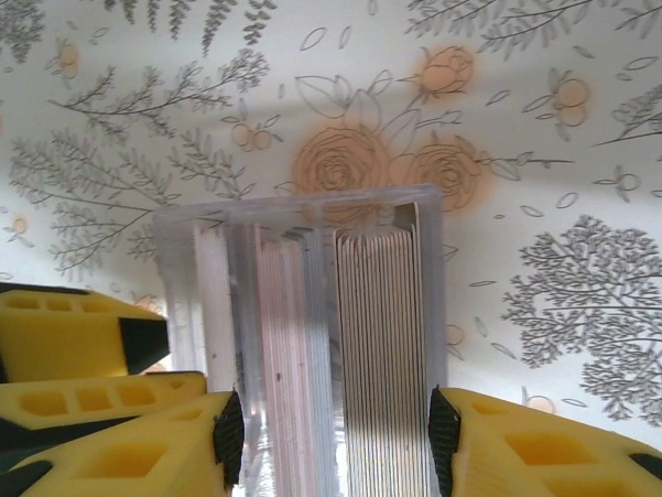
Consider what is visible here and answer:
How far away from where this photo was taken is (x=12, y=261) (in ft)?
0.772

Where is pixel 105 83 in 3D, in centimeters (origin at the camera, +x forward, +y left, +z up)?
(20.7, 11.0, 8.0)

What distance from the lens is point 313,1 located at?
17.4cm

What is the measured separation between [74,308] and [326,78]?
13.2 centimetres

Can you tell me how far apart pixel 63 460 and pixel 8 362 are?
4.21 inches

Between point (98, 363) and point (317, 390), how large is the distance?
9.8cm

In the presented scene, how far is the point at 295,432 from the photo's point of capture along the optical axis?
11.6 cm

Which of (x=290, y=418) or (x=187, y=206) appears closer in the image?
(x=290, y=418)

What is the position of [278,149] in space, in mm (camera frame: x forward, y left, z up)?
(184, 23, 42)

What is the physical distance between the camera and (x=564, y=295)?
157 millimetres

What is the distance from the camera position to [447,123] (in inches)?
6.43

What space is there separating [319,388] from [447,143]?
0.103 m

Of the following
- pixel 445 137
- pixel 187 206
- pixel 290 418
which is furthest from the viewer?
pixel 187 206

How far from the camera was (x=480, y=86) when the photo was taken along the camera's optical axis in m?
0.159

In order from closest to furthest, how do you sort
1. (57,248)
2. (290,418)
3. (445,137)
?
(290,418), (445,137), (57,248)

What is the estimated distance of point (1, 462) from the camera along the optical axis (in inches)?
3.58

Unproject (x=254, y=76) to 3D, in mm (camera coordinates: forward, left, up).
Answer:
(184, 33, 74)

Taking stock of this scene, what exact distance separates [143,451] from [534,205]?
0.145m

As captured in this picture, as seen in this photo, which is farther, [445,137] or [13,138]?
[13,138]

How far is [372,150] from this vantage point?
0.172 metres

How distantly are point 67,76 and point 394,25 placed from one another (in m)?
0.164

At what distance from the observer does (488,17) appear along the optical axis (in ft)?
0.511

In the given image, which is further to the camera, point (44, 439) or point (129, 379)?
point (129, 379)
